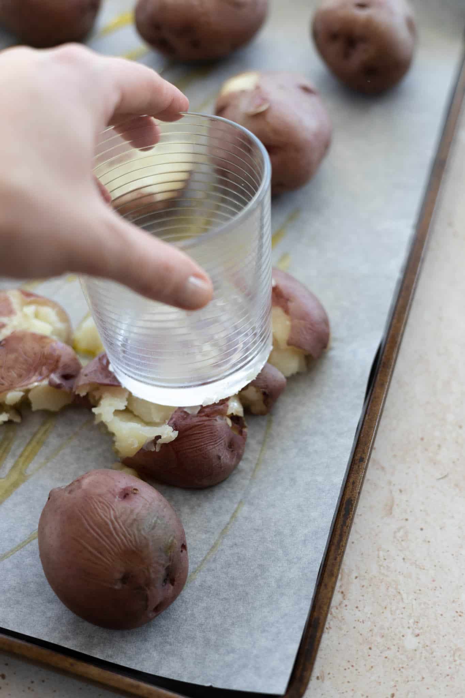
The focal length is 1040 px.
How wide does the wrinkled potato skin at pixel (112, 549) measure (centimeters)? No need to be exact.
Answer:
It's about 6 cm across.
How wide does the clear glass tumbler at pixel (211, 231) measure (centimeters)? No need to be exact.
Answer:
It's about 7 cm across.
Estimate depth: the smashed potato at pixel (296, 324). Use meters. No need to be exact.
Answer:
Looks like 0.44 m.
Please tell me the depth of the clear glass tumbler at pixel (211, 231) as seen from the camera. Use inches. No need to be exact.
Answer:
15 in or so.
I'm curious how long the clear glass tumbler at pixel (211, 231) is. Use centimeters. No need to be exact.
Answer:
Roughly 11 cm at its longest.
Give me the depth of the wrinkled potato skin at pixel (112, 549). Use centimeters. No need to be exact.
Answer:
Maybe 36 cm.
